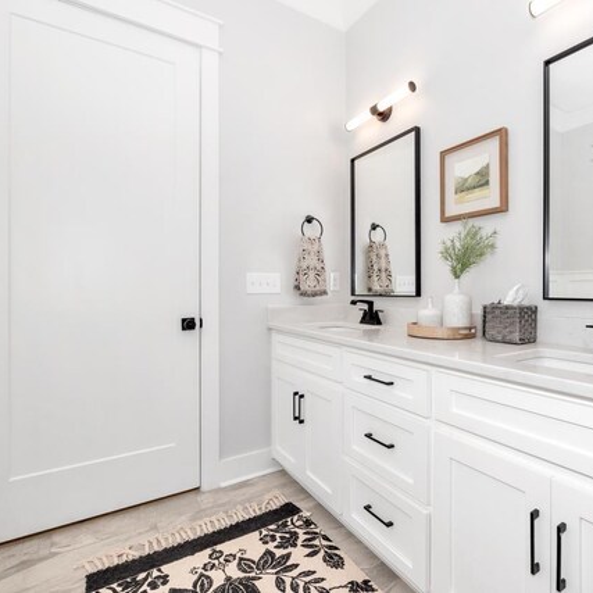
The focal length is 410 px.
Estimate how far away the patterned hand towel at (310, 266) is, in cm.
227.5
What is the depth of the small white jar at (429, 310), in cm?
171.9
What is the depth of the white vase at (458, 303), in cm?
162.6
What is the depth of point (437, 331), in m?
1.598
